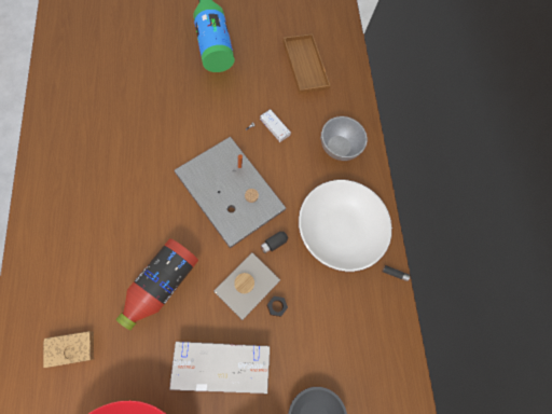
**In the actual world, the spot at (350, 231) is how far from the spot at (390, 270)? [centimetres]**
10cm.

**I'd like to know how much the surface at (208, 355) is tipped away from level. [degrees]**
0°.

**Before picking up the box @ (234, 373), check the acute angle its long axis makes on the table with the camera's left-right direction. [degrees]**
3°.

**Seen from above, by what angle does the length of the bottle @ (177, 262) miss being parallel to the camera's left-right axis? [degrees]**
55°.

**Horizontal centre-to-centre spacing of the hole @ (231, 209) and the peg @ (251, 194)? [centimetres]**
5cm.

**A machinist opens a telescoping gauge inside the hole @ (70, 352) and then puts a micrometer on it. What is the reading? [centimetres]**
2cm.

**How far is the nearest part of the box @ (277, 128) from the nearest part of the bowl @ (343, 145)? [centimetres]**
6cm.

